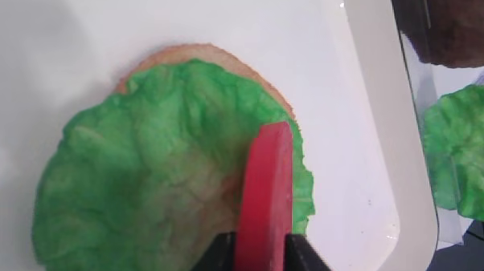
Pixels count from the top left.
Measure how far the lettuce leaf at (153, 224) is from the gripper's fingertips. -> Approximately 0.042 m.
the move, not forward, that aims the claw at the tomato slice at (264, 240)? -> 0.000 m to the right, 0.016 m up.
